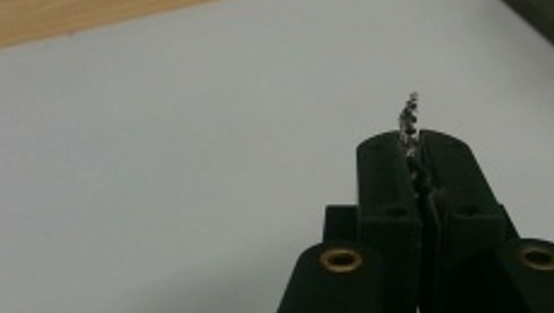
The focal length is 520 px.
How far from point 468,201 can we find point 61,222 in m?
0.204

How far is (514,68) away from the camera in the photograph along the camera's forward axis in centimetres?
28.4

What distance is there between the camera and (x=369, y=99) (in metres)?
0.275

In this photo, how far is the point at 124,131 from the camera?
0.892 ft

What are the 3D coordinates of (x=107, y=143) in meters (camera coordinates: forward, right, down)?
(0.268, -0.080, -0.006)

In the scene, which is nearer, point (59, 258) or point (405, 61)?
point (59, 258)

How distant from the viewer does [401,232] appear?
0.077 metres

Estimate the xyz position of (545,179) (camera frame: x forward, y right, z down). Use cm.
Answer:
(23.6, 13.0, 1.1)

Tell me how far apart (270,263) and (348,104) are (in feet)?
0.321

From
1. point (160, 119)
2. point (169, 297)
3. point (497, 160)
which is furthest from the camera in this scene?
point (160, 119)

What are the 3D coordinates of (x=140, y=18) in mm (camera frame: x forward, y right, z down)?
(324, -78, -81)

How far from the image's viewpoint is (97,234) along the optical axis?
236 millimetres

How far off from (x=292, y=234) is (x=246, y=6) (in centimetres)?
16.3

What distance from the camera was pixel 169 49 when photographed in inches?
12.08

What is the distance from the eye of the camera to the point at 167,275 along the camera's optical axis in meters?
0.221

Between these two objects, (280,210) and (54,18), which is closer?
(280,210)

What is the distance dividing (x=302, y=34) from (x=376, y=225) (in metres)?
0.247

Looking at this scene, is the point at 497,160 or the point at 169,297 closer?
the point at 169,297

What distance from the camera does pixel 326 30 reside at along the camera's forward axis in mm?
312

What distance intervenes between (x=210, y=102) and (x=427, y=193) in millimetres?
205

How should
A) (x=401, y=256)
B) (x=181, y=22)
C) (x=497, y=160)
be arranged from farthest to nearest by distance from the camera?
(x=181, y=22)
(x=497, y=160)
(x=401, y=256)

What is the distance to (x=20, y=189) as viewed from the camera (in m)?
0.254

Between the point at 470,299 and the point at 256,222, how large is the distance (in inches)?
6.32
